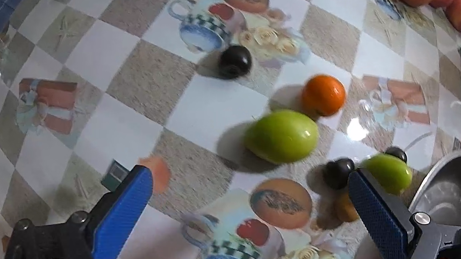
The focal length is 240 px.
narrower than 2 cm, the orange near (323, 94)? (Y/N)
N
